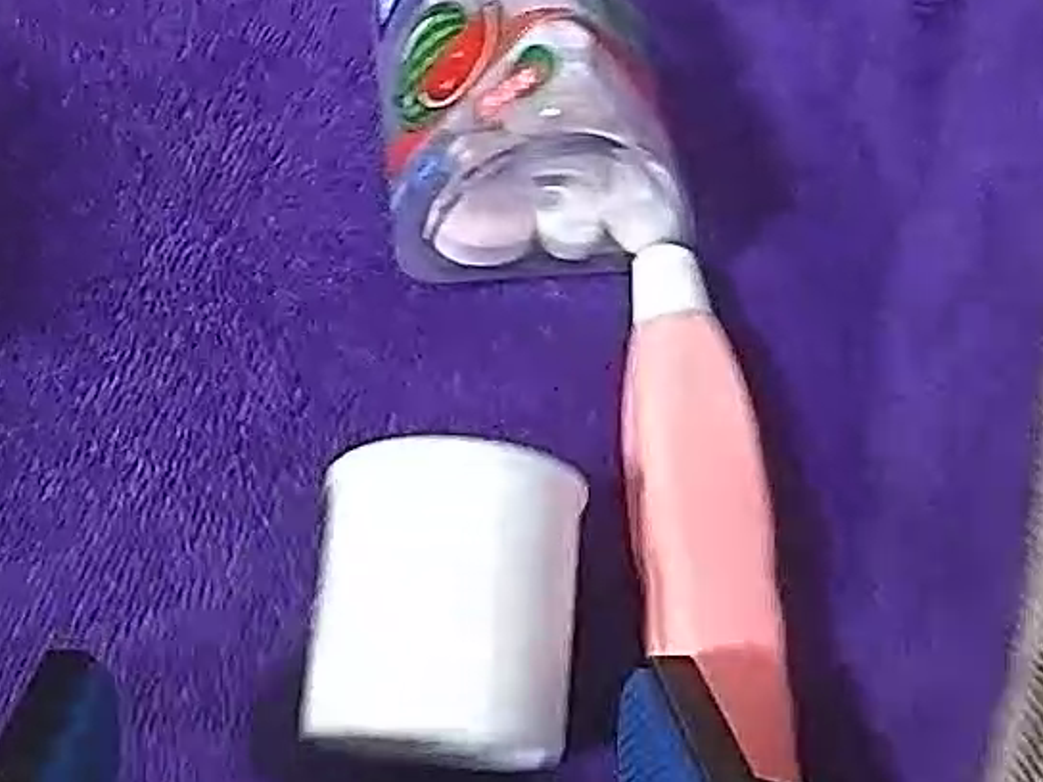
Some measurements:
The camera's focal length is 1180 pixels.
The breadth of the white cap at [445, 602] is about 1.1 in.
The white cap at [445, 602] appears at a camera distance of 4.6 in.
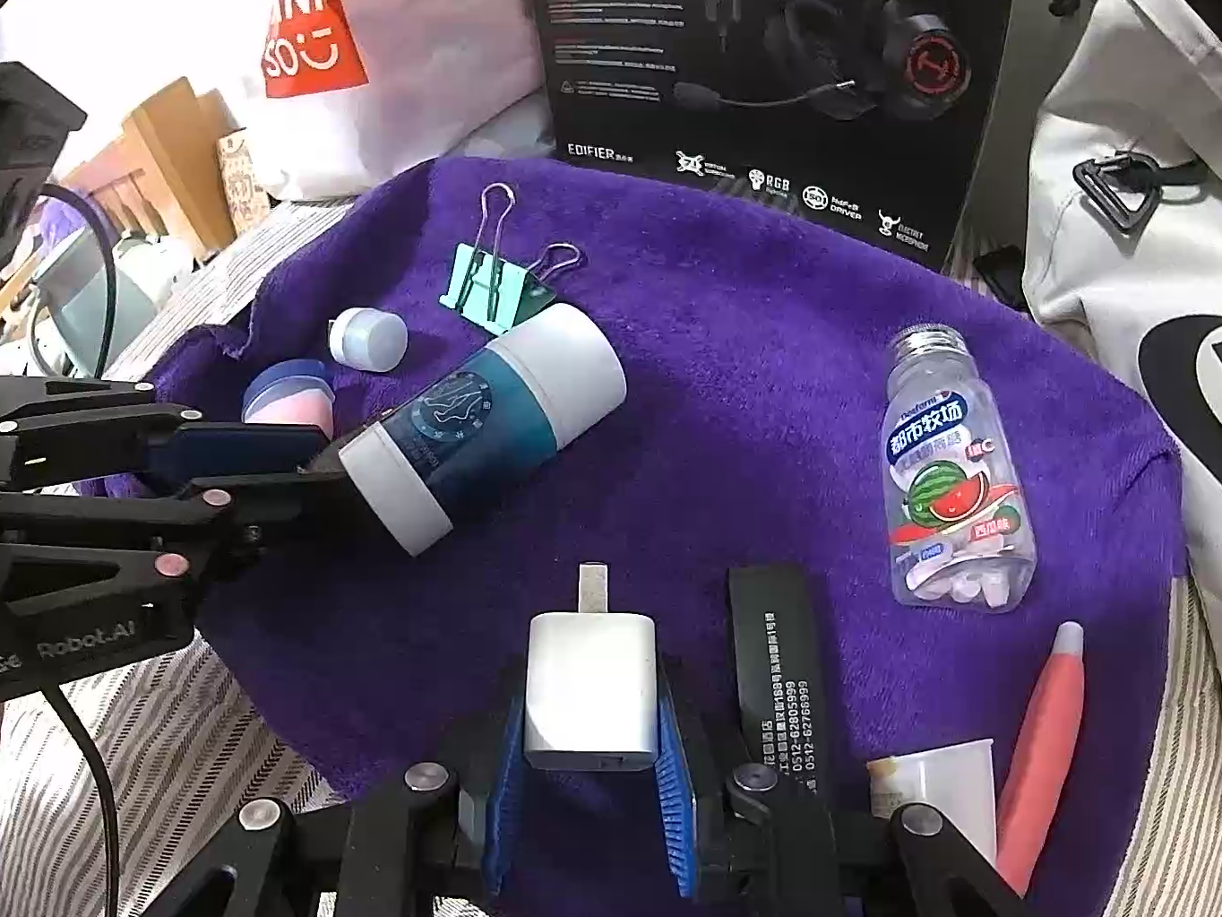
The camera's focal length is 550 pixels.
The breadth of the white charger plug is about 1.0 in.
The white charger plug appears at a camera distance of 4.1 in.
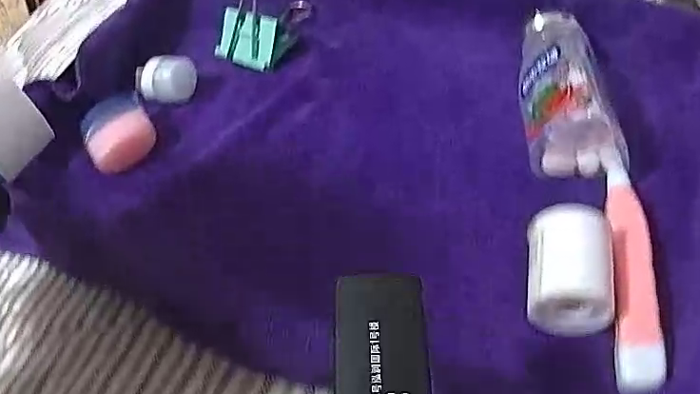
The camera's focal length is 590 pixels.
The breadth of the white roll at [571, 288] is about 1.0 in.
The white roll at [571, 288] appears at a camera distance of 6.6 in.
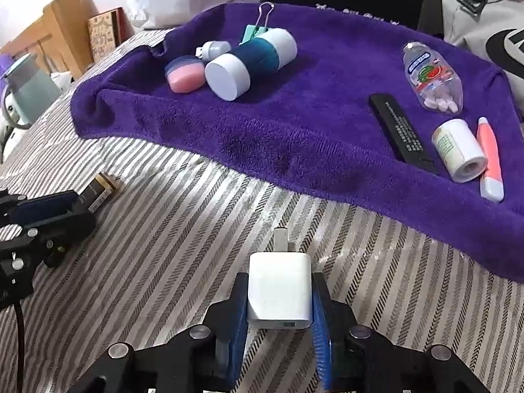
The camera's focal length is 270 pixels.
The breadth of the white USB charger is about 0.9 in.
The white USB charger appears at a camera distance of 3.8 in.
